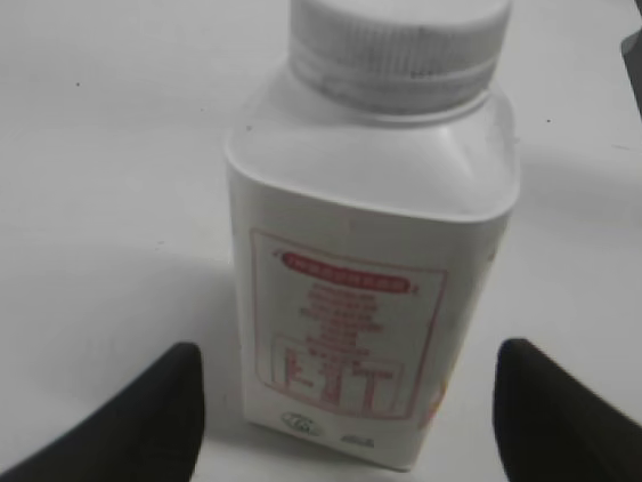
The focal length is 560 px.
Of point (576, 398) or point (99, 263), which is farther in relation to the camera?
point (99, 263)

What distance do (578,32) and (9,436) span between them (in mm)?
389

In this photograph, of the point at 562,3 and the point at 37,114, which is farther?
the point at 562,3

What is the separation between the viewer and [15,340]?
6.95 inches

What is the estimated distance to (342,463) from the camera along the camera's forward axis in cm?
16.8

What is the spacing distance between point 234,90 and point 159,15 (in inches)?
2.94

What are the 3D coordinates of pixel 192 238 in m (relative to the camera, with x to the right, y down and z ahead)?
(-0.048, -0.001, 0.212)

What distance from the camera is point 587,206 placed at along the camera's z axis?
0.831 ft

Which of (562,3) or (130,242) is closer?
(130,242)

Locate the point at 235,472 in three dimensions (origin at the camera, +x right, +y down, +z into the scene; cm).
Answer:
(-2.4, 6.4, 16.1)

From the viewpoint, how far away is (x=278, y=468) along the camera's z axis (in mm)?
164

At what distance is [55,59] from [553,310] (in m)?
0.247

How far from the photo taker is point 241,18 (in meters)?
0.319

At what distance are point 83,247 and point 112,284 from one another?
0.020m

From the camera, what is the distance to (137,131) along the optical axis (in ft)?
0.800

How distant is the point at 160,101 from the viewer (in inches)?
10.22

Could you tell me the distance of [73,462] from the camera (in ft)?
0.253
